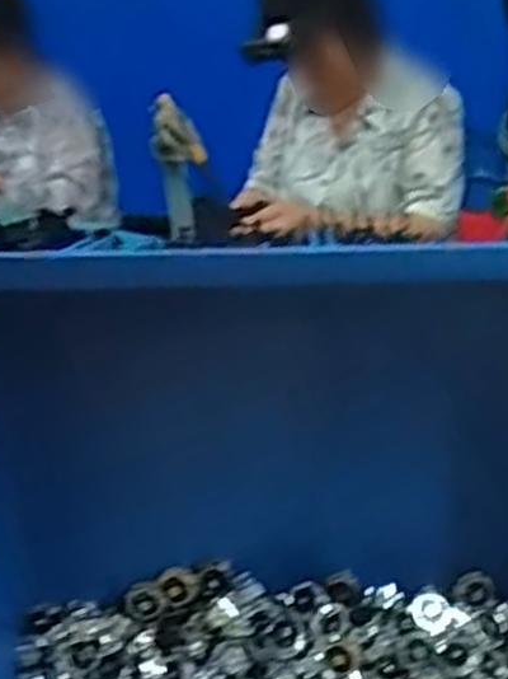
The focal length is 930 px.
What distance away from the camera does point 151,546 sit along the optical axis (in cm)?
65.0

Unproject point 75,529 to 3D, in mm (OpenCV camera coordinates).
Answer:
(-123, 132, 641)

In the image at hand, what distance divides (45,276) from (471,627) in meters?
0.337

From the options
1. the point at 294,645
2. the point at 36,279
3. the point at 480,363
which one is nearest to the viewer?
the point at 36,279

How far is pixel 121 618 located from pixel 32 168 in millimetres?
2189

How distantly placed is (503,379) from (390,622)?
18.1cm

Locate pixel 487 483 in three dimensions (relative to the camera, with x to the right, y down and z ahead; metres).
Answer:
(0.168, 0.104, 0.653)

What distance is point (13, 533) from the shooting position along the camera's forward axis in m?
0.632

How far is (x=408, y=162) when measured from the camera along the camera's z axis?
5.870 feet

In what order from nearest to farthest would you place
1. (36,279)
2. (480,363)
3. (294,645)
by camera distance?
(36,279) → (294,645) → (480,363)

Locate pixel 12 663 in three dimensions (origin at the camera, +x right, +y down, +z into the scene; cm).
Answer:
(-16.1, 21.5, 60.4)

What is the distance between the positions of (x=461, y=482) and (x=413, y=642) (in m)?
0.133

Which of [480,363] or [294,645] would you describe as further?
[480,363]

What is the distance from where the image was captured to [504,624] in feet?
1.896

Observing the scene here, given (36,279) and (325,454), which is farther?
(325,454)

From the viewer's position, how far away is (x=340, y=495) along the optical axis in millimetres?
658

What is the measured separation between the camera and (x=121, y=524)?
644mm

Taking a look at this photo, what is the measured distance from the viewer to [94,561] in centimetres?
65.0

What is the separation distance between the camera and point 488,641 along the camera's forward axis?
0.568m

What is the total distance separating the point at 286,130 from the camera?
202.8 centimetres

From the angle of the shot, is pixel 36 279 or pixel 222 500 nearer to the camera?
pixel 36 279

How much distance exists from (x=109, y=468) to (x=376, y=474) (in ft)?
0.612

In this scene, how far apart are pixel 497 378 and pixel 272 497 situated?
0.582 feet
